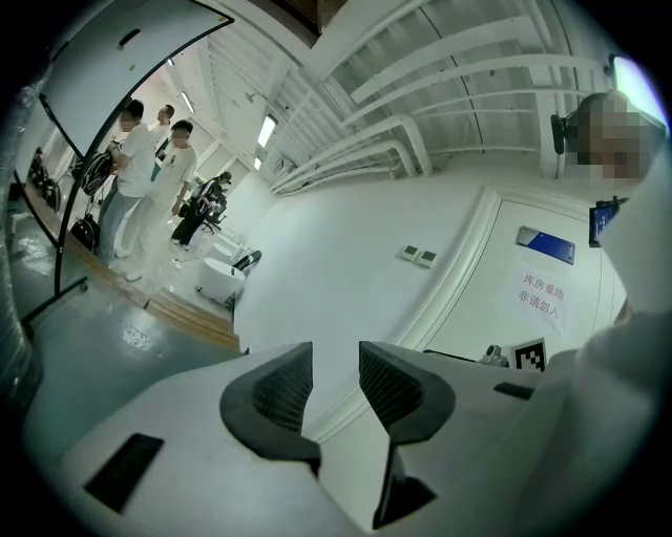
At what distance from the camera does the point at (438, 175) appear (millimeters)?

1012 millimeters

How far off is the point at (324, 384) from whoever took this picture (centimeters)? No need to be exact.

71 centimeters

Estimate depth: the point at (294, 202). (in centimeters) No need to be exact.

341 centimeters

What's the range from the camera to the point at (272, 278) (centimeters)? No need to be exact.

184 centimeters

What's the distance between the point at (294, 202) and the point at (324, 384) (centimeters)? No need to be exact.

350 centimeters

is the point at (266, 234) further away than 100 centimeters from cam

yep

